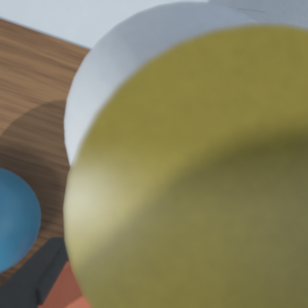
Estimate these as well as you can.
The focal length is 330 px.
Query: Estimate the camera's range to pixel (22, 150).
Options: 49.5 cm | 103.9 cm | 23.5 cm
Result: 23.5 cm
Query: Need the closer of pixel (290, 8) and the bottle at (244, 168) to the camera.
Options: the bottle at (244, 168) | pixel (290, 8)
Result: the bottle at (244, 168)
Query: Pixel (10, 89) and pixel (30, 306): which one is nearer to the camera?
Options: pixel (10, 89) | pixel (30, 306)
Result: pixel (30, 306)
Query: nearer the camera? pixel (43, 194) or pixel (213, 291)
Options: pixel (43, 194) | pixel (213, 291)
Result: pixel (213, 291)
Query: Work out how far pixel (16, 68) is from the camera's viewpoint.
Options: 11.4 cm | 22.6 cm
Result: 22.6 cm
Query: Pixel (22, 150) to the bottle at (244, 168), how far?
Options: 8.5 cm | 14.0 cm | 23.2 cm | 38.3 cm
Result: 23.2 cm
